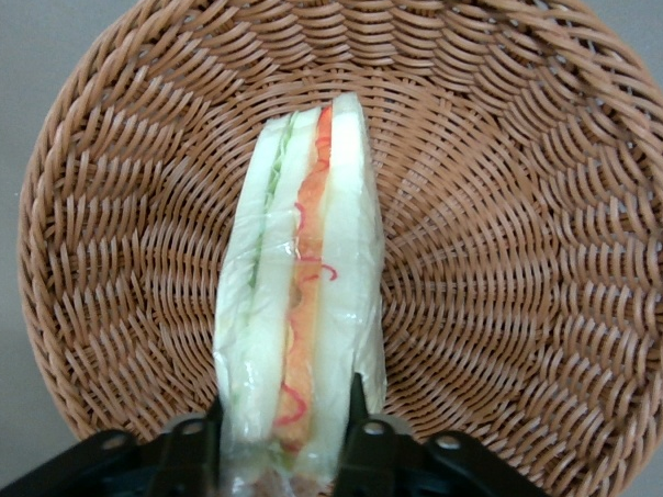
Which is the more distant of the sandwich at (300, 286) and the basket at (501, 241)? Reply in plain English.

When the sandwich at (300, 286) and the basket at (501, 241) are compared by camera distance, the farther is the basket.

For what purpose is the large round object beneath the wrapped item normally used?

Holding or carrying items

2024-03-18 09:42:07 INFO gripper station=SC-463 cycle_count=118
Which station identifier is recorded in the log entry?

SC-463

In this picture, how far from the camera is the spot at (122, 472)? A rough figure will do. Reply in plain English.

The camera sees the spot at (122, 472) at a depth of 4in.

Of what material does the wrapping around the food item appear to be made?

Clear plastic film

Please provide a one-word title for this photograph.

Sandwich

